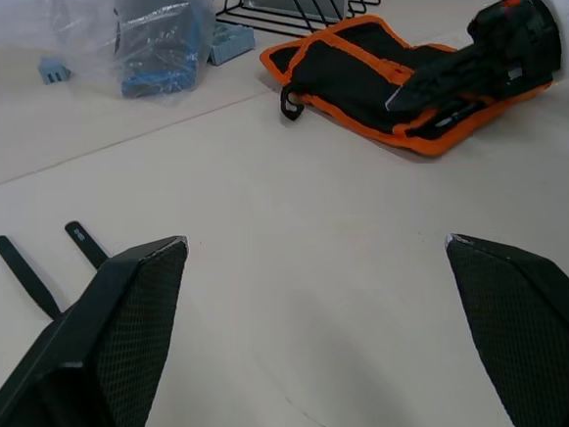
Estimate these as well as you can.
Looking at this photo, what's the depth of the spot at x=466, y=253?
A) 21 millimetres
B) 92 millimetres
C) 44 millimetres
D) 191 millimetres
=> B)
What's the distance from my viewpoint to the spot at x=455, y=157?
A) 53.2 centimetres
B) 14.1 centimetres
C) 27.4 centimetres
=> C)
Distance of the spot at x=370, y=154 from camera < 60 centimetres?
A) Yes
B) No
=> A)
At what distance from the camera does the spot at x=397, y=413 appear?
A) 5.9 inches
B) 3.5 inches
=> A)
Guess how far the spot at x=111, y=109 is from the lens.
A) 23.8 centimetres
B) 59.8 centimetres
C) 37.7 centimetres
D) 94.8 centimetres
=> C)
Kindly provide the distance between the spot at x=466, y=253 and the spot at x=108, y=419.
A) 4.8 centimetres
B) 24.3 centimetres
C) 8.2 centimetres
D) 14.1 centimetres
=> C)
